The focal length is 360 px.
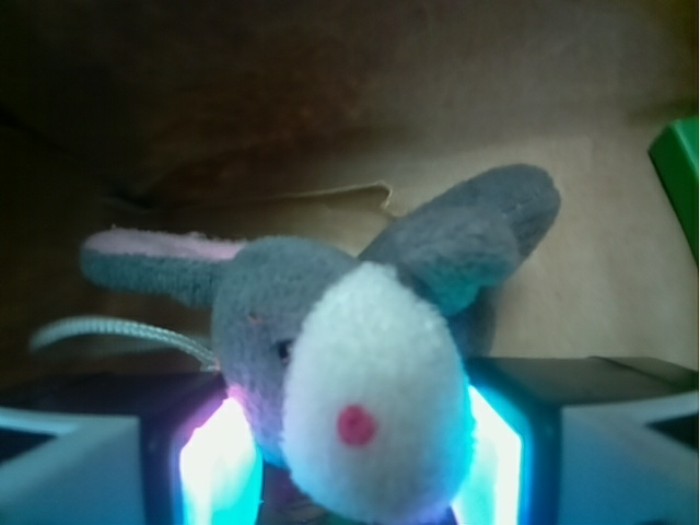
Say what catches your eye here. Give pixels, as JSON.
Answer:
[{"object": "thin woven string", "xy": [121, 329]}, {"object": "gray animal", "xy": [361, 383]}]

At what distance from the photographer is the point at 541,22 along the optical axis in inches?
3.55
